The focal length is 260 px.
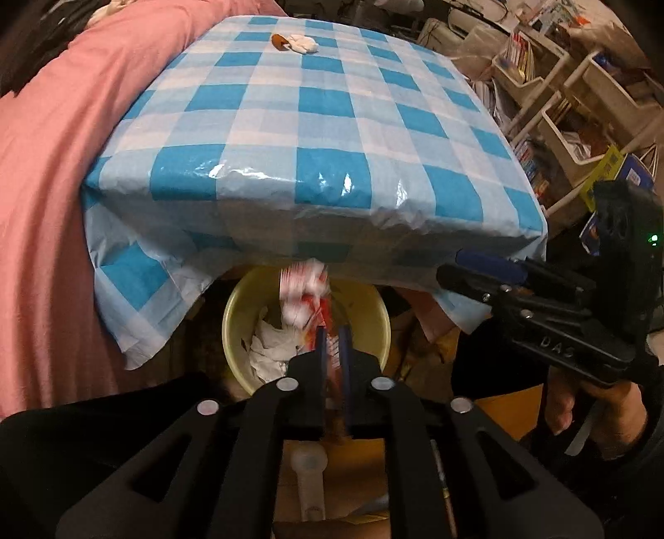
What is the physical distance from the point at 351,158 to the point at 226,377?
0.417m

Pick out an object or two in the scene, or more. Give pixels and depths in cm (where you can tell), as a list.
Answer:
- blue checked table (333,123): 20.8 cm
- white tissue wad (302,43)
- yellow bin (231,333): 30.2 cm
- pink duvet (45,166)

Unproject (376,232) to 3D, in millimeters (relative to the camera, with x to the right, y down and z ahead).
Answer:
(39, -31, 210)

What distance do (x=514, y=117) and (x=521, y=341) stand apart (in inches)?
41.51

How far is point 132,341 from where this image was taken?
174 millimetres

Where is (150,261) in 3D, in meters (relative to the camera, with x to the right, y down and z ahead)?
(-0.176, -0.008, 0.208)

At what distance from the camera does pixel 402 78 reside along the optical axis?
0.290 meters

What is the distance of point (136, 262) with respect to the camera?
0.630 ft

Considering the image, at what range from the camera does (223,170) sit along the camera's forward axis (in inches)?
6.45

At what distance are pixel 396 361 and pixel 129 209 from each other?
0.545 metres

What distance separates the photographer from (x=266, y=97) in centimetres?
20.9

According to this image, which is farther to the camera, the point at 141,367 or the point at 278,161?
the point at 141,367

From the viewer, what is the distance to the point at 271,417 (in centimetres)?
6.0

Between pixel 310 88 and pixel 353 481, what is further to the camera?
pixel 353 481

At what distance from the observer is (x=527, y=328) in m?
0.093

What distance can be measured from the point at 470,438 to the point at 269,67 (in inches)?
14.45

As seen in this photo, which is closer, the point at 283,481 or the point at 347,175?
the point at 347,175

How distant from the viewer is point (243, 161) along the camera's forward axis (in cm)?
17.0
